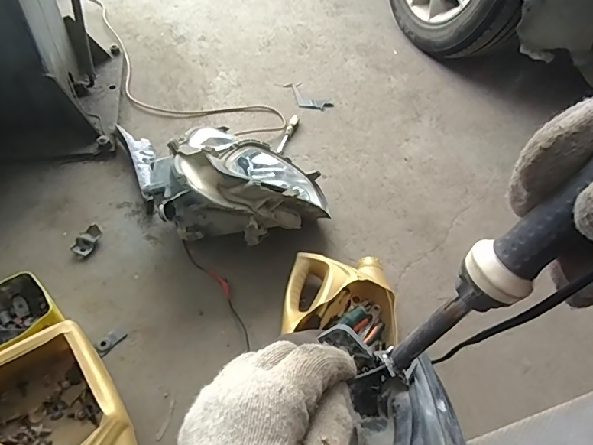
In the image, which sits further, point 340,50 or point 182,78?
point 340,50

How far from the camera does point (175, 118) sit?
120.3cm

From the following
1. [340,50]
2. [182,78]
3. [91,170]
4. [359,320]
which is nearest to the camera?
[359,320]

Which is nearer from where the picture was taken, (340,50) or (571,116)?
(571,116)

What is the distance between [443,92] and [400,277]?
758 millimetres

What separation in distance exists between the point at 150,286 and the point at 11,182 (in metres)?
0.470

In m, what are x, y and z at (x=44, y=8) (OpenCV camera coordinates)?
(-0.605, -0.513, 1.036)

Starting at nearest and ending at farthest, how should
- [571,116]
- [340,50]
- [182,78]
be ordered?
1. [571,116]
2. [182,78]
3. [340,50]

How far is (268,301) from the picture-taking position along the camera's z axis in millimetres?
874

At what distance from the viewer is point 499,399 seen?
31.17 inches

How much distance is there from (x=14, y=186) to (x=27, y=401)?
536mm

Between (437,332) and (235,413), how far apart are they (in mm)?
112

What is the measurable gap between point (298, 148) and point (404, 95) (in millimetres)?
447

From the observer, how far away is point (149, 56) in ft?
4.610

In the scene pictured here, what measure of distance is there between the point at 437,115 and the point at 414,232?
1.608 feet

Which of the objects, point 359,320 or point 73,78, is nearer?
point 359,320

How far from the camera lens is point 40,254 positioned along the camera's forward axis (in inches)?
35.67

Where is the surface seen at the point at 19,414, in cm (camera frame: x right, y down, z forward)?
(-45.3, 31.3, 70.5)

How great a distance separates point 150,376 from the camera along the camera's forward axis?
0.767 m

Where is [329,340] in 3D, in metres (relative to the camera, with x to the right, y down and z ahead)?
(0.022, 0.078, 0.286)

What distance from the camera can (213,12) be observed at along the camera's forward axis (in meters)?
1.627

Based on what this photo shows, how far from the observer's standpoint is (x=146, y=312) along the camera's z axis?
850 mm

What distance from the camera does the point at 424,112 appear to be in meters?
1.329
